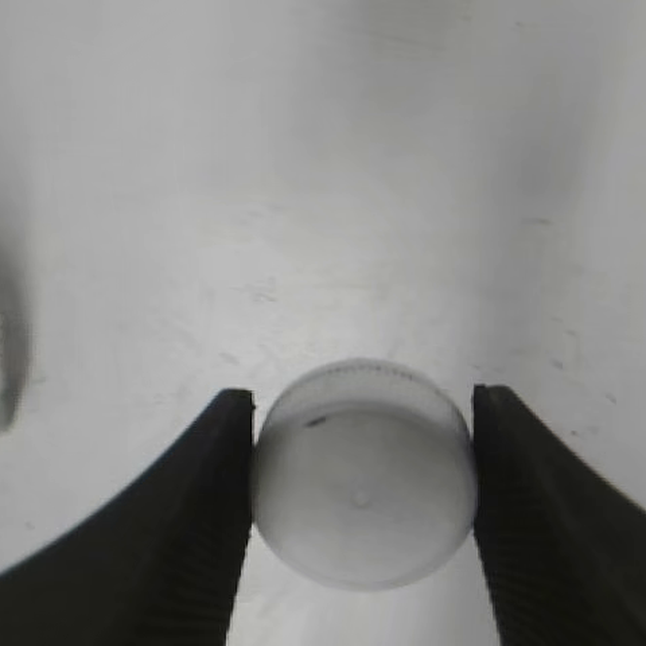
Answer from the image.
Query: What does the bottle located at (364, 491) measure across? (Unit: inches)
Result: ~1.4 inches
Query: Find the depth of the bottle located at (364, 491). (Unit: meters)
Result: ~0.104 meters
